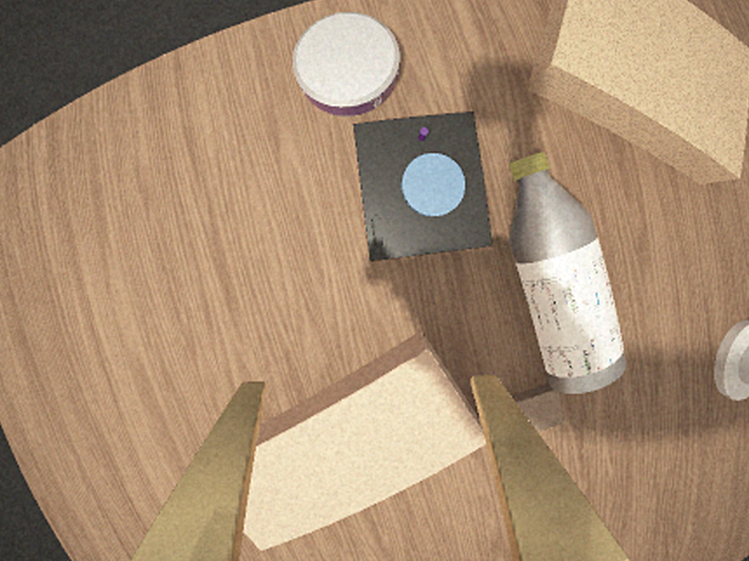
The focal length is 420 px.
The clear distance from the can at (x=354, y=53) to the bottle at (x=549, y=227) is 4.3 inches.
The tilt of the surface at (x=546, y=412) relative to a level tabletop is 0 deg.
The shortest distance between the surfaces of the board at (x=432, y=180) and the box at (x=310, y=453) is 2.5 inches.
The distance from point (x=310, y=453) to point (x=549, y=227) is 9.5 inches.
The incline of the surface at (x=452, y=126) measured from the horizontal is 0 deg.
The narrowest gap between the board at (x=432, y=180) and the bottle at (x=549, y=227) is 0.5 inches.
